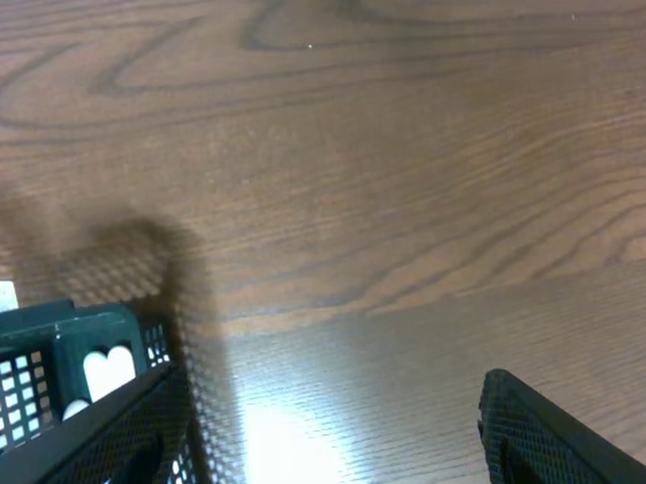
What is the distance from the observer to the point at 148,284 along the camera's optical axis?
1.258 feet

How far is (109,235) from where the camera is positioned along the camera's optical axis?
387 millimetres

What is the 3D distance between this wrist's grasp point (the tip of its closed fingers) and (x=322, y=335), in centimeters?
28.4

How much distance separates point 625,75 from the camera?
14.65 inches

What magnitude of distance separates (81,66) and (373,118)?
0.266 m

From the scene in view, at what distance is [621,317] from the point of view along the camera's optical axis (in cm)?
36.5

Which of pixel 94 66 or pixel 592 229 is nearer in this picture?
pixel 592 229

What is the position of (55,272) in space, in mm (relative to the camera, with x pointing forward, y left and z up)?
(387, 235, -27)

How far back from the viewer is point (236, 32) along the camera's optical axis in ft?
1.274

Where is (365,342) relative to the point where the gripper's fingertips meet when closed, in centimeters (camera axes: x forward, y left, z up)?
(27.9, -3.5, -5.1)

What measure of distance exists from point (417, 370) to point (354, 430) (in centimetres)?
7.5

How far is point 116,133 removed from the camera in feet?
1.278

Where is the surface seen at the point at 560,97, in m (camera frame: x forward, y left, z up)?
(0.374, -0.207, 0.126)

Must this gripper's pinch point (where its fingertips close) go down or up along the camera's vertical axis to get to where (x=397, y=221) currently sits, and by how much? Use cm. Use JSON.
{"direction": "up", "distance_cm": 5.2}

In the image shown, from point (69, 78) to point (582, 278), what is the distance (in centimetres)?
48.5

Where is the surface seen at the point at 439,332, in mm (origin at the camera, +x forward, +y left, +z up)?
(371, -100, -78)

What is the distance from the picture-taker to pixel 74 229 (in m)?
0.388

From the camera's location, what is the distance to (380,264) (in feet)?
1.232

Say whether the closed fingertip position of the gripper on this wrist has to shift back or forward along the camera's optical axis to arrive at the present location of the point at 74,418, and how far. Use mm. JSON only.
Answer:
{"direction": "back", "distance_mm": 26}

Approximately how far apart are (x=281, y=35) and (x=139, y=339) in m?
0.279

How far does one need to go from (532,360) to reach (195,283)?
0.972 ft

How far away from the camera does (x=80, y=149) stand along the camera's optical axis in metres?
0.391

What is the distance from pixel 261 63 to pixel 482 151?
0.684 ft
